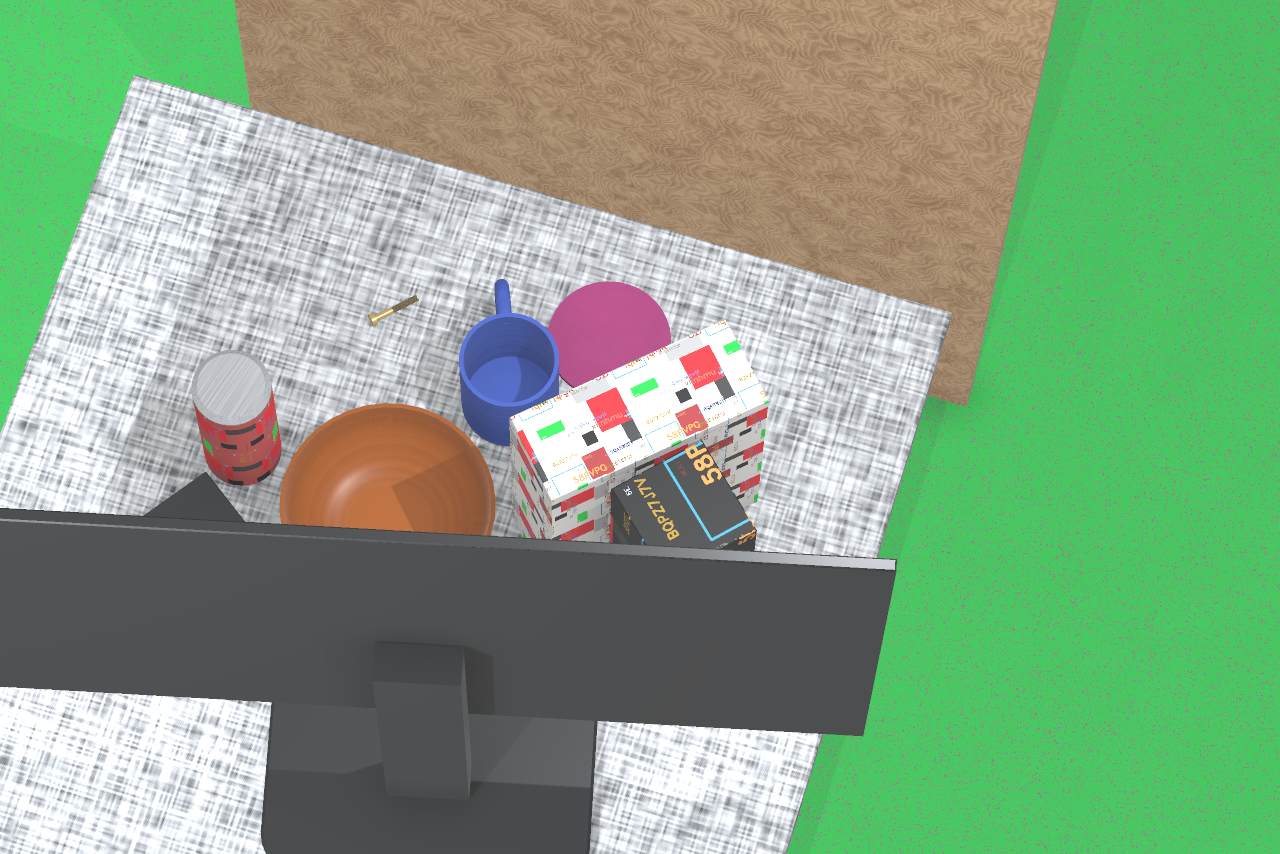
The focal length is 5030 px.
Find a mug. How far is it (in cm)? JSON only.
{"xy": [505, 369], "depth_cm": 347.6}
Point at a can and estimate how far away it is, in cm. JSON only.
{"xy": [237, 417], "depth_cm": 332.5}
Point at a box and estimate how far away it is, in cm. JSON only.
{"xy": [636, 433], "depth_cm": 324.7}
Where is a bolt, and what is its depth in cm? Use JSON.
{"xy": [391, 310], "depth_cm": 348.7}
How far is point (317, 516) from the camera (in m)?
3.433
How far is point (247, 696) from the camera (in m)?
3.258
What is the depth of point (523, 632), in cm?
309.0
